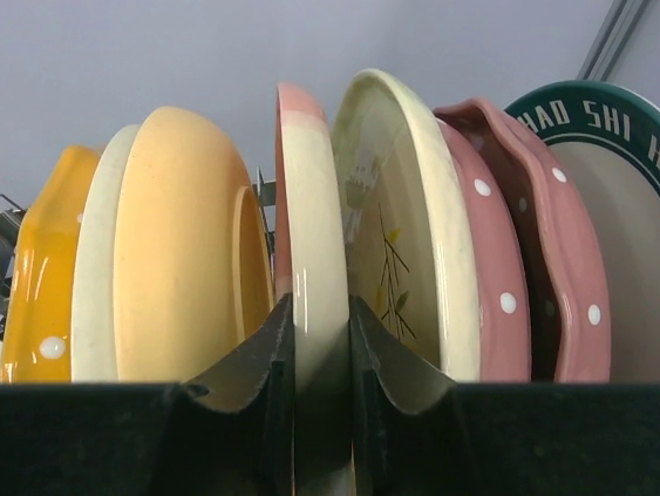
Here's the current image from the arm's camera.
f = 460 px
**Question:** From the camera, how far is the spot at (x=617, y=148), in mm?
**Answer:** 193 millimetres.

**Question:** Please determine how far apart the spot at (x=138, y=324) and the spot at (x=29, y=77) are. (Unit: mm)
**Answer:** 455 millimetres.

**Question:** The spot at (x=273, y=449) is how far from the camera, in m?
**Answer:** 0.068 metres.

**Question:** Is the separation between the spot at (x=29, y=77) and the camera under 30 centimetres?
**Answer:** Nope.

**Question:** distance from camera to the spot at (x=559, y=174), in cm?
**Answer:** 15.9 centimetres.

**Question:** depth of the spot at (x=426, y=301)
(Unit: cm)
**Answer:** 14.0 centimetres.

